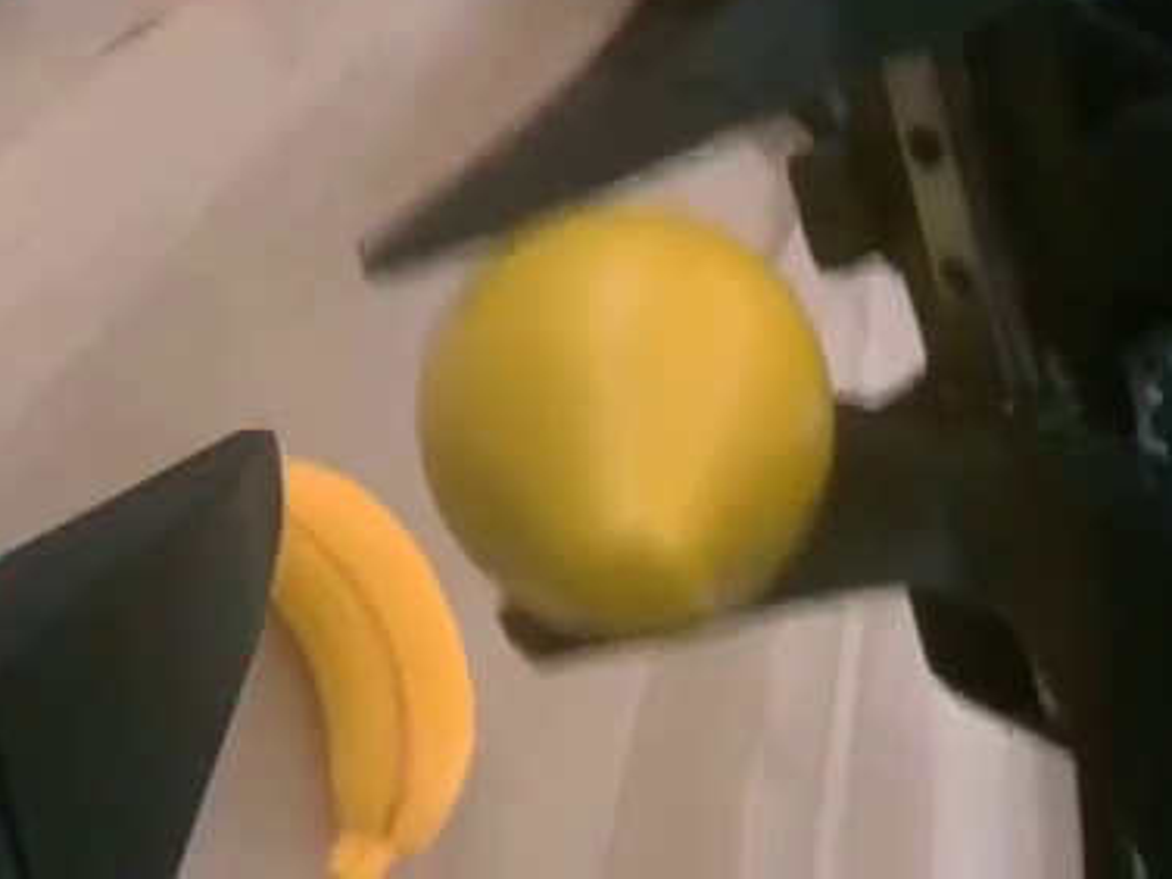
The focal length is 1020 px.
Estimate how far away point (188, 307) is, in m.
0.271
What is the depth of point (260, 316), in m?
0.284
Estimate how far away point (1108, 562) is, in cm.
7.9
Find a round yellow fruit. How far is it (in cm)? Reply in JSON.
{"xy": [621, 391], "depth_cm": 9.3}
